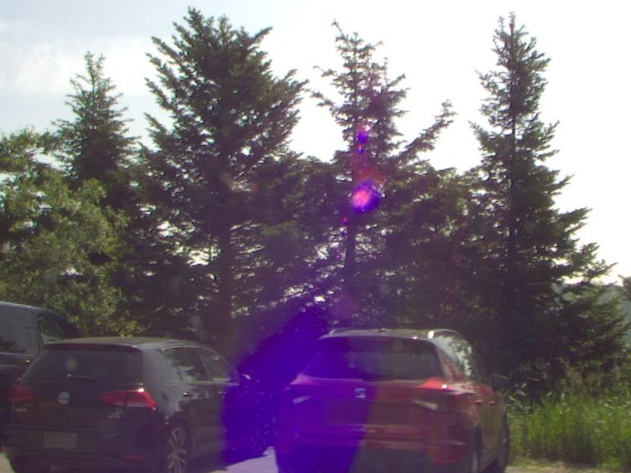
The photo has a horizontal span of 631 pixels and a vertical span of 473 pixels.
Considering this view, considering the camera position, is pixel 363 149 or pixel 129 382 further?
pixel 363 149

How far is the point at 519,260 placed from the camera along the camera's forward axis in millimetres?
17367

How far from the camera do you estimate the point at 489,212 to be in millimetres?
19181

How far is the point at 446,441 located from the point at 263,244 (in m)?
9.05

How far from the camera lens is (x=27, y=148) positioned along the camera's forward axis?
70.0ft

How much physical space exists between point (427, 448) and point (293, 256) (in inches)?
346

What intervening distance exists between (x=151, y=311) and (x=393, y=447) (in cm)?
1133

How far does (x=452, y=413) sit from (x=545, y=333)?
11525 millimetres

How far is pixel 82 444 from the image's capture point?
7.15 metres

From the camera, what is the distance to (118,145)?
22.6 m

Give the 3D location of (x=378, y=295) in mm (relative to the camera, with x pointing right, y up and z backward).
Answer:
(1422, -1268, -17812)

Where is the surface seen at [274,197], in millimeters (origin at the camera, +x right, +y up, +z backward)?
(-810, 735, -15804)

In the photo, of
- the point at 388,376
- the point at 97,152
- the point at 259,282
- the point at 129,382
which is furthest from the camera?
the point at 97,152

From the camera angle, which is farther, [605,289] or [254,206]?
[605,289]

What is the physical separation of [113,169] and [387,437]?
60.6 feet

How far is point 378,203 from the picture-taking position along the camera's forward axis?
18.0m

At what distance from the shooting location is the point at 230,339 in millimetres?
16281

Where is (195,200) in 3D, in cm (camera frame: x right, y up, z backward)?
(-230, 65, -1539)

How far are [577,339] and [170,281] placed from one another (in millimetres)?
8950

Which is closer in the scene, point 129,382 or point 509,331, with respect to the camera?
point 129,382

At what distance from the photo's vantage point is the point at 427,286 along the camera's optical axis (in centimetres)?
1740

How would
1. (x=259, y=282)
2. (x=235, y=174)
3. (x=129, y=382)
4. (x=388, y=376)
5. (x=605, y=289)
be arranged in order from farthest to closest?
(x=605, y=289) > (x=235, y=174) > (x=259, y=282) > (x=129, y=382) > (x=388, y=376)

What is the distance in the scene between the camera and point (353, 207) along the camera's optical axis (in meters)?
17.1
